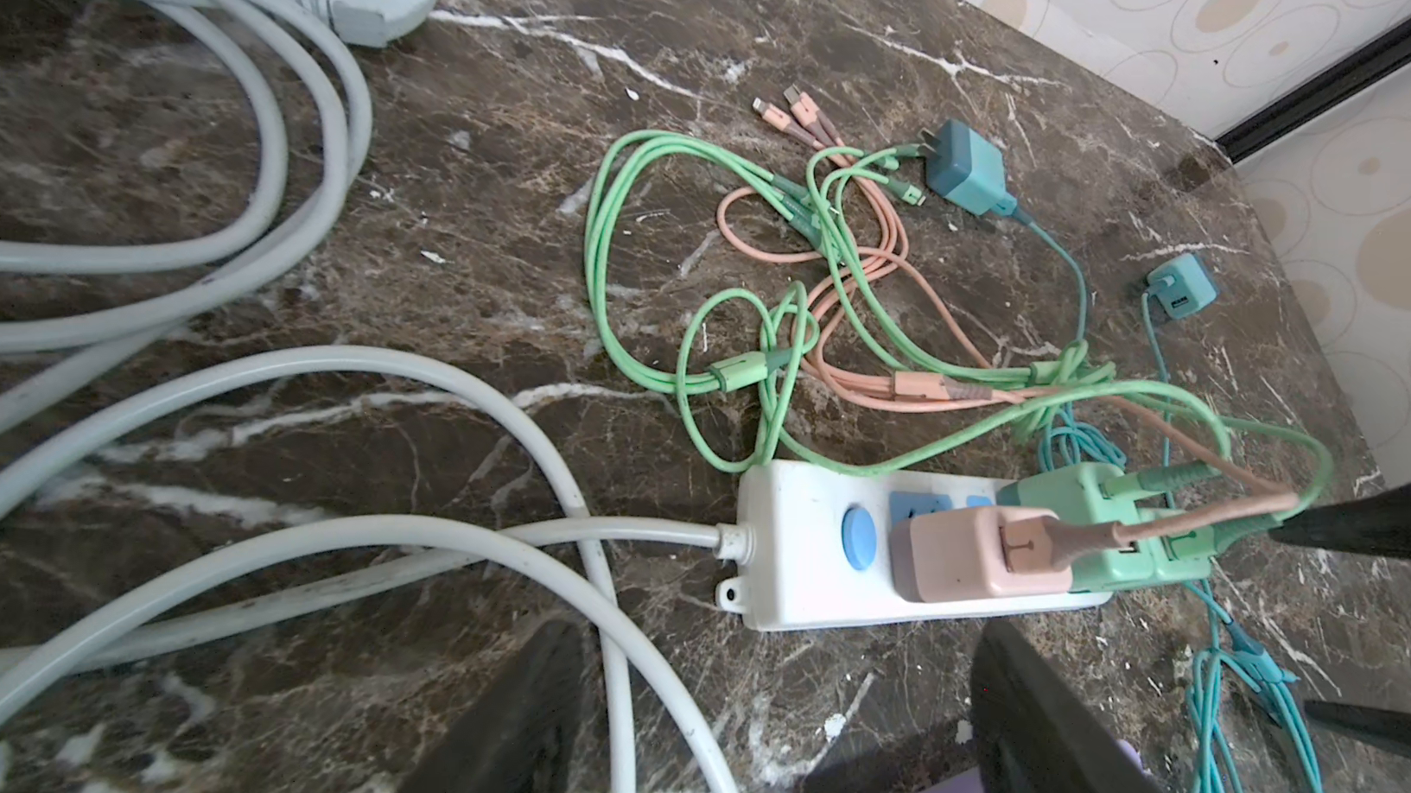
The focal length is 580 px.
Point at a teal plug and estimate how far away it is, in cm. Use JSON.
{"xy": [966, 170], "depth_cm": 35.2}
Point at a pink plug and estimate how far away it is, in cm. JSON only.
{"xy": [975, 552], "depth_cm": 18.1}
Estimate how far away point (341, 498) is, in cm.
16.7
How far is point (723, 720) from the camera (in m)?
0.194
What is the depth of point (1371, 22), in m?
0.624
